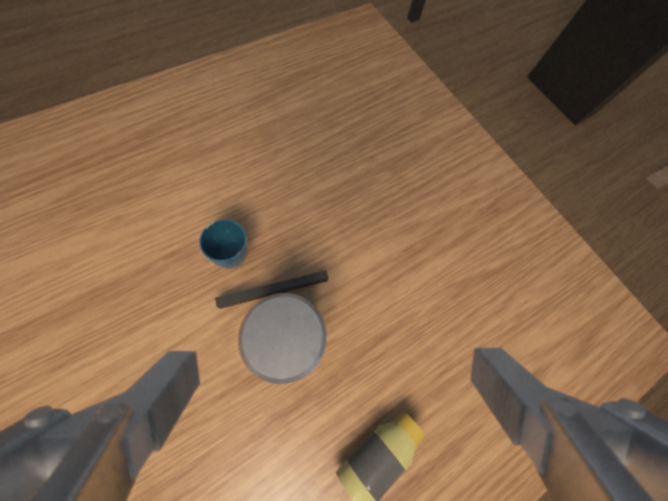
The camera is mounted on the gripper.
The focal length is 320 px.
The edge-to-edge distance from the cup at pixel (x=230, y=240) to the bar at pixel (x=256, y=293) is 2.9 centimeters.
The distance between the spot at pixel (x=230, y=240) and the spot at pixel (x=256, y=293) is 8.0 centimeters.
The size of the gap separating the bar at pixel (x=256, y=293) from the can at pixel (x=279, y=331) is 2.4 centimeters.
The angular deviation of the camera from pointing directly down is 21°.
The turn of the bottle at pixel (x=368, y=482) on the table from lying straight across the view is 40°.
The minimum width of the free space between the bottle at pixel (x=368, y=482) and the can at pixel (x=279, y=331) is 8.9 centimeters.
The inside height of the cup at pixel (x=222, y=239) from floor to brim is 4.9 centimeters.
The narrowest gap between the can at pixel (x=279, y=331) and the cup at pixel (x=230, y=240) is 6.8 centimeters.
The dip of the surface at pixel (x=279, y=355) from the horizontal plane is 0°.
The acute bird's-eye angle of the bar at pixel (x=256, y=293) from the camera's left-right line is 16°.
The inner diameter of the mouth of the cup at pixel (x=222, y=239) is 4.6 centimeters.
